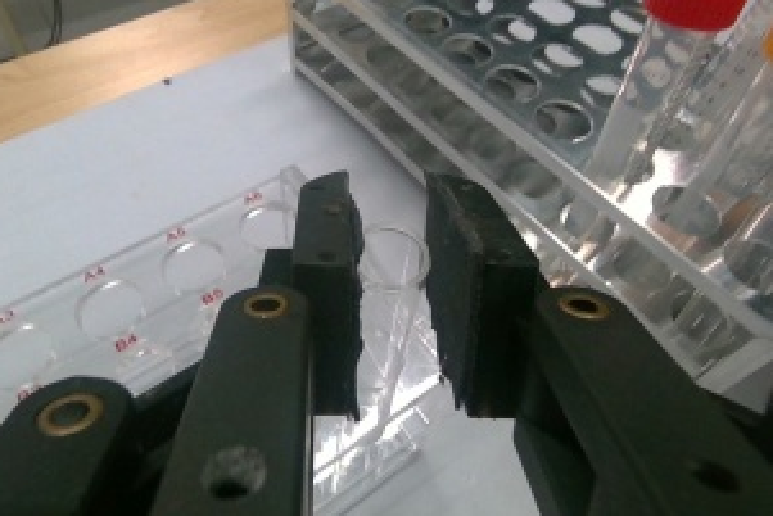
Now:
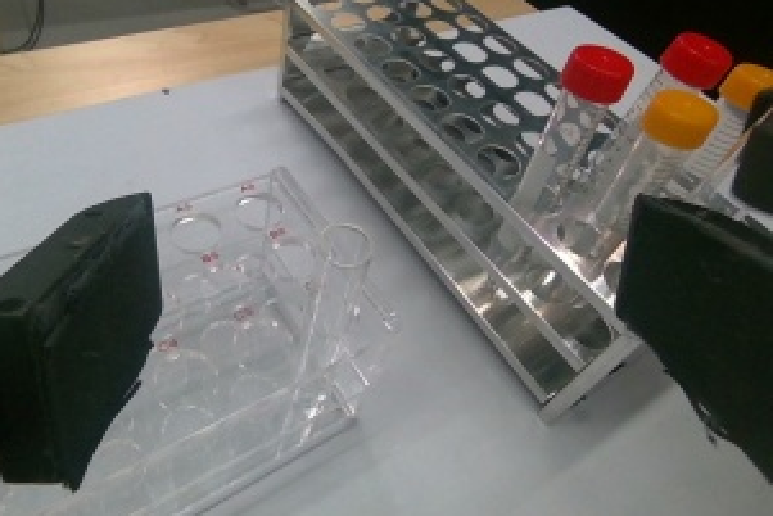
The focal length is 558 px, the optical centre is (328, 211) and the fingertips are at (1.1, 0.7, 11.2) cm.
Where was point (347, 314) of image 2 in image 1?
[399, 351]
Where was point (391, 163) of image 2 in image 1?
[428, 133]
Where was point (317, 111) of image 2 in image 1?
[337, 81]
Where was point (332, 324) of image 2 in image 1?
[381, 367]
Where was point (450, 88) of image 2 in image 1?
[490, 33]
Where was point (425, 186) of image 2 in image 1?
[472, 158]
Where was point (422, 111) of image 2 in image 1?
[458, 68]
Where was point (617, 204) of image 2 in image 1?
[731, 159]
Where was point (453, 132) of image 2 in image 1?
[500, 88]
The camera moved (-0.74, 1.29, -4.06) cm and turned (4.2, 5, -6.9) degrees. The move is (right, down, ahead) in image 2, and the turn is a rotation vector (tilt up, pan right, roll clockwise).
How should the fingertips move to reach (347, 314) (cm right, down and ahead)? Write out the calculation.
In image 1: (399, 351)
Lens distortion: small
With the camera's turn undone = (399, 351) rotated by (-4.2, -5, 6.9) degrees = (331, 399)
Parallax in y = 399 - 314 = 85 px
Pixels from centre = 399 - 211 = 188 px
Depth = (focal length * move down - pixels from centre * move ahead) / parallax = (558 * 1.29 - 188 * (-4.06)) / 85 = (719.82 - (-763.28)) / 85 = 1483.1 / 85 = 17.4 cm
Right of the camera = (x - centre x) * depth / focal length = (347 - 328) * 17.4 / 558 = 0.6 cm
Down from the camera = (y - centre y) * depth / focal length = (314 - 211) * 17.4 / 558 = 3.2 cm
Offset = (right, down, depth) - fingertips = (0.6, 3.2, 17.4) - (1.1, 0.7, 11.2) = (-0.5, 2.5, 6.2) cm
Between the fingers? no
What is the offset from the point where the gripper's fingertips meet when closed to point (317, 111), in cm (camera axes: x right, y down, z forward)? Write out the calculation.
In image 1: (337, 81)
Lens distortion: small
With the camera's turn undone = (337, 81) rotated by (-4.2, -5, 6.9) degrees = (301, 122)
Parallax in x = 301 - 317 = -16 px
Pixels from centre = 301 - 328 = -27 px
Depth = (focal length * move right - pixels from centre * move ahead) / parallax = (558 * (-0.74) - (-27) * (-4.06)) / (-16) = (-412.92 - 109.62) / (-16) = -522.54 / (-16) = 32.7 cm
Right of the camera = (x - centre x) * depth / focal length = (317 - 328) * 32.7 / 558 = -0.6 cm
Down from the camera = (y - centre y) * depth / focal length = (111 - 211) * 32.7 / 558 = -5.9 cm
Offset = (right, down, depth) - fingertips = (-0.6, -5.9, 32.7) - (1.1, 0.7, 11.2) = (-1.7, -6.6, 21.5) cm
Between the fingers? no
